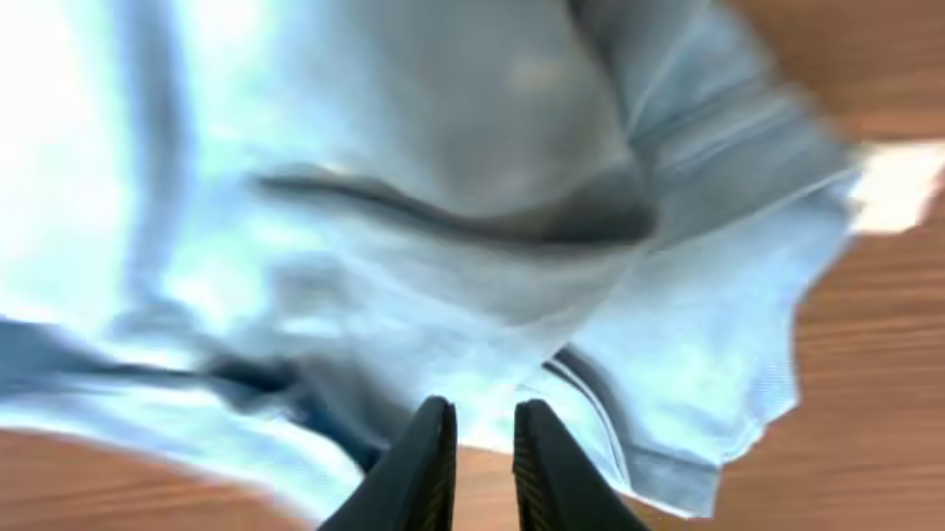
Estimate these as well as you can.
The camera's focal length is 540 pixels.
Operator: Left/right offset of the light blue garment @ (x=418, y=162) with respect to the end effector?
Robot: 1.5 centimetres left, roughly.
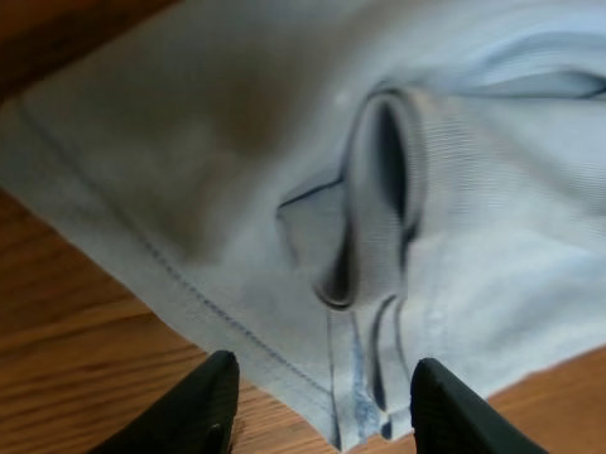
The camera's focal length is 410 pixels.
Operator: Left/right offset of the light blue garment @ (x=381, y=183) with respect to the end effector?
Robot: 1.5 centimetres right, roughly.
